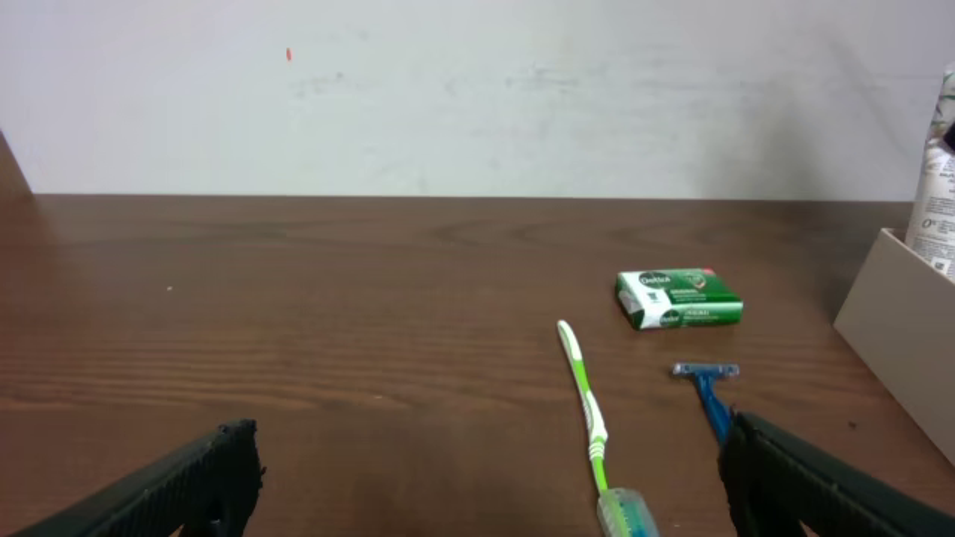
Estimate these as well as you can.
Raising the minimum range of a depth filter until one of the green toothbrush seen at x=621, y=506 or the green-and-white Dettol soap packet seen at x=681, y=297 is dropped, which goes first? the green toothbrush
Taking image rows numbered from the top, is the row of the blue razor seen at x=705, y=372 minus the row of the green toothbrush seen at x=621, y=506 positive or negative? negative
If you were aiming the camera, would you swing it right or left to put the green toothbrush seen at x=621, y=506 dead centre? right
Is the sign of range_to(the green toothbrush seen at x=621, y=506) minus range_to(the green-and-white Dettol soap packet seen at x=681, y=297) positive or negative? negative
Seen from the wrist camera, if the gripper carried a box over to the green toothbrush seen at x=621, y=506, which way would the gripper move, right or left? right
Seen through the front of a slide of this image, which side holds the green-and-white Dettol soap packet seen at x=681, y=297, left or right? right
